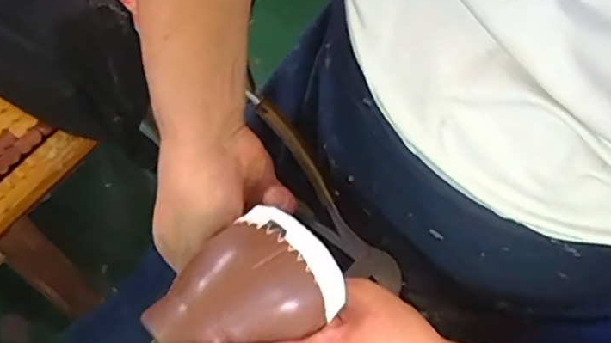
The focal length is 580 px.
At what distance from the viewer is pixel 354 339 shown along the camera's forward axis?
11.63 inches

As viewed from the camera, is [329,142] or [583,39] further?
[329,142]

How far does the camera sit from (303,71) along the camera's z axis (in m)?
0.478

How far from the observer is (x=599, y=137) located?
276mm

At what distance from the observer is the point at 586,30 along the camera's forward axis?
25.3 centimetres

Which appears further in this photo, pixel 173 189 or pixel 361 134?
pixel 361 134

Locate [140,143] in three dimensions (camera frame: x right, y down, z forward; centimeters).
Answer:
(-16.9, -2.8, 59.7)

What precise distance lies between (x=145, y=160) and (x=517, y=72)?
41.6 cm

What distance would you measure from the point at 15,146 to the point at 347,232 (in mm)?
353

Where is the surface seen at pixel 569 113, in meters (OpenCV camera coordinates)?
(0.127, -0.028, 0.284)

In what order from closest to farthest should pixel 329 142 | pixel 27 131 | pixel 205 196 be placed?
1. pixel 205 196
2. pixel 329 142
3. pixel 27 131

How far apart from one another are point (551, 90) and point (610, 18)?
1.92 inches

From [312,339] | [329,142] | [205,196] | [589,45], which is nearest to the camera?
[589,45]

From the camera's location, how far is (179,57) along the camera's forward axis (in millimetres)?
328

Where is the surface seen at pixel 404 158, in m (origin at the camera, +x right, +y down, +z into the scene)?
(0.060, -0.008, 0.354)

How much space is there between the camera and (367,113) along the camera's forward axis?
14.39 inches

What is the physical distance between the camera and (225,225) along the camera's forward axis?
33.1cm

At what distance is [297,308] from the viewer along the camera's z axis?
0.949 ft

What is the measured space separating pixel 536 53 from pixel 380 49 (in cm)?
9.0

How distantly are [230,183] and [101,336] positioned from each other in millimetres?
207

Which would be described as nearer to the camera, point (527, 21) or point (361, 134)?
point (527, 21)

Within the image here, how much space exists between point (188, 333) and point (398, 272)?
0.214m

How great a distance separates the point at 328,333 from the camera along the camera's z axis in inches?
11.61
